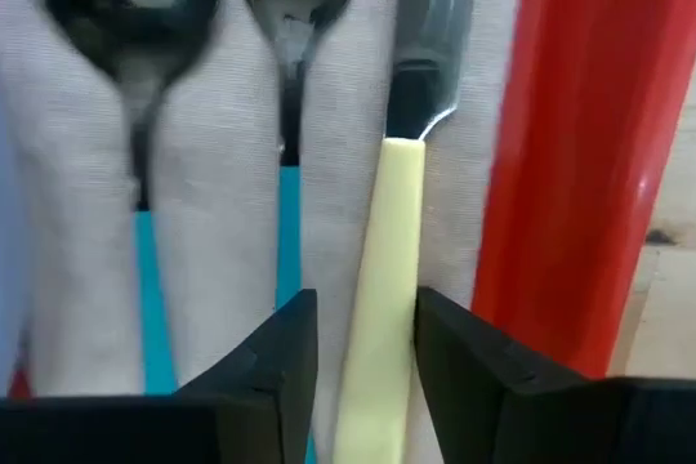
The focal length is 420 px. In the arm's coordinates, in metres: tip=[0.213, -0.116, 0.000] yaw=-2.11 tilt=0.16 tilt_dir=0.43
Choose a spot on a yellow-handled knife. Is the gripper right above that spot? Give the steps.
Yellow-handled knife: at (389, 245)
Where the gripper would land: (364, 304)
Error right in the picture ≈ 0.005 m
Error up in the picture ≈ 0.018 m
Picture right, in the arm's axes = (cos(yaw), sin(yaw)) = (cos(-2.11), sin(-2.11)) = (-0.513, -0.858)
Picture up, in the arm's axes = (-sin(yaw), cos(yaw)) = (0.858, -0.513)
Move = error right · picture right + error up · picture up = 0.005 · (-0.513, -0.858) + 0.018 · (0.858, -0.513) = (0.013, -0.014) m
Goal = tip + move = (0.213, -0.116) + (0.013, -0.014) = (0.226, -0.130) m
Distance to move = √(0.013² + (-0.014)²) = 0.019 m
Lined up (within 0.02 m)? 0.019 < 0.02, so yes
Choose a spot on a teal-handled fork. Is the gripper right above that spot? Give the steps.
Teal-handled fork: at (286, 232)
Where the gripper would land: (364, 304)
Error right in the picture ≈ -0.021 m
Error up in the picture ≈ 0.018 m
Picture right, in the arm's axes = (cos(yaw), sin(yaw)) = (cos(-2.11), sin(-2.11)) = (-0.513, -0.858)
Picture up, in the arm's axes = (-sin(yaw), cos(yaw)) = (0.858, -0.513)
Move = error right · picture right + error up · picture up = -0.021 · (-0.513, -0.858) + 0.018 · (0.858, -0.513) = (0.026, 0.009) m
Goal = tip + move = (0.213, -0.116) + (0.026, 0.009) = (0.239, -0.107) m
Distance to move = √(0.026² + 0.009²) = 0.028 m
Lined up (within 0.02 m)? 0.028 ≥ 0.02, so no
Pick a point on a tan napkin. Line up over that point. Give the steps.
Tan napkin: at (221, 206)
Where the gripper would land: (364, 304)
Error right in the picture ≈ -0.039 m
Error up in the picture ≈ 0.024 m
Picture right, in the arm's axes = (cos(yaw), sin(yaw)) = (cos(-2.11), sin(-2.11)) = (-0.513, -0.858)
Picture up, in the arm's axes = (-sin(yaw), cos(yaw)) = (0.858, -0.513)
Move = error right · picture right + error up · picture up = -0.039 · (-0.513, -0.858) + 0.024 · (0.858, -0.513) = (0.041, 0.021) m
Goal = tip + move = (0.213, -0.116) + (0.041, 0.021) = (0.254, -0.095) m
Distance to move = √(0.041² + 0.021²) = 0.046 m
Lined up before the move (within 0.02 m)? 0.046 ≥ 0.02, so no
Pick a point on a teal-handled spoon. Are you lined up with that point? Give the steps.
Teal-handled spoon: at (145, 258)
Where the gripper would land: (364, 304)
Error right in the picture ≈ -0.061 m
Error up in the picture ≈ 0.010 m
Picture right, in the arm's axes = (cos(yaw), sin(yaw)) = (cos(-2.11), sin(-2.11)) = (-0.513, -0.858)
Picture up, in the arm's axes = (-sin(yaw), cos(yaw)) = (0.858, -0.513)
Move = error right · picture right + error up · picture up = -0.061 · (-0.513, -0.858) + 0.010 · (0.858, -0.513) = (0.040, 0.047) m
Goal = tip + move = (0.213, -0.116) + (0.040, 0.047) = (0.253, -0.069) m
Distance to move = √(0.040² + 0.047²) = 0.062 m
Lined up (within 0.02 m)? 0.062 ≥ 0.02, so no
